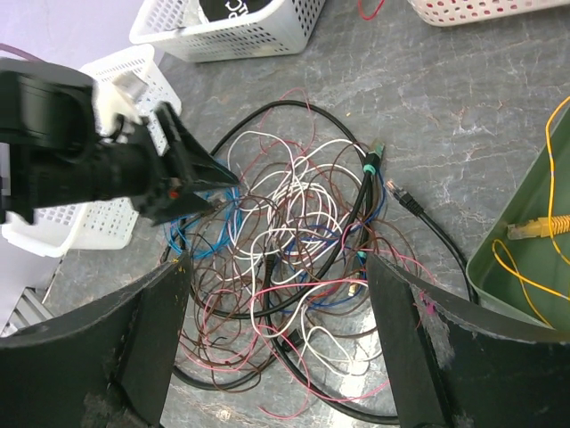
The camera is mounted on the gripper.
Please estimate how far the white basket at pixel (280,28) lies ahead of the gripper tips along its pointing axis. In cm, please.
38cm forward.
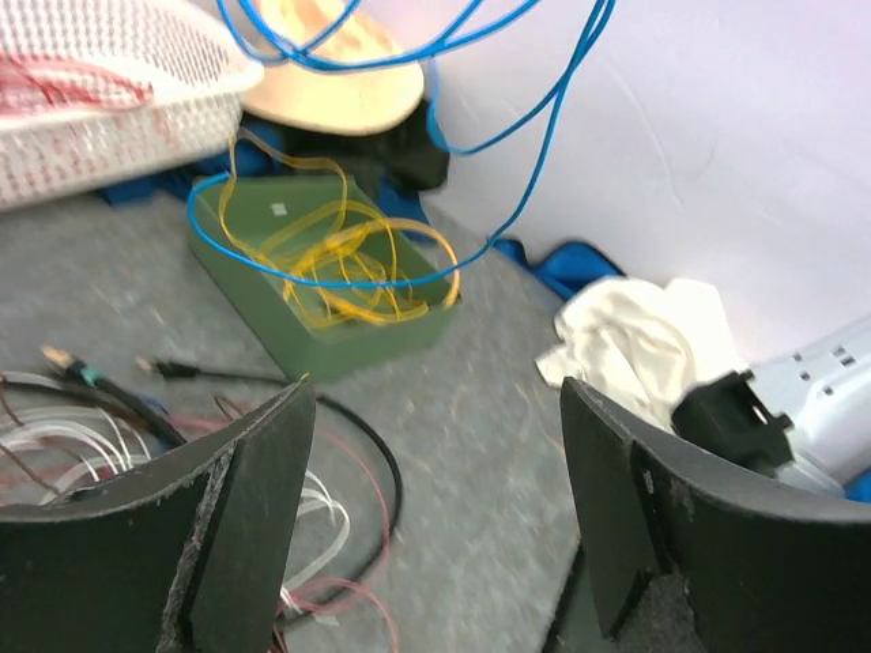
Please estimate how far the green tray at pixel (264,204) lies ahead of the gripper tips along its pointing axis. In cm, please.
35cm forward.
